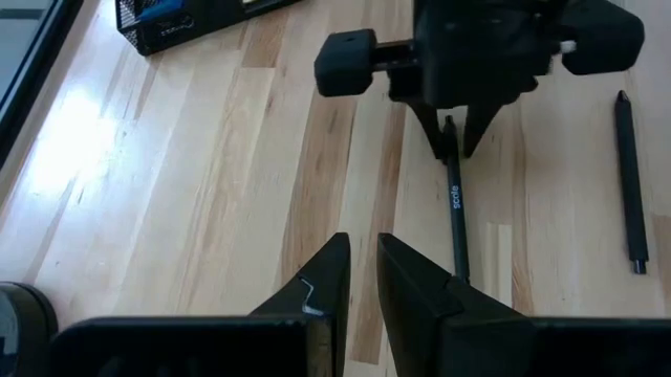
- the dark stick near [630, 182] sideways correction: right 0.205 m
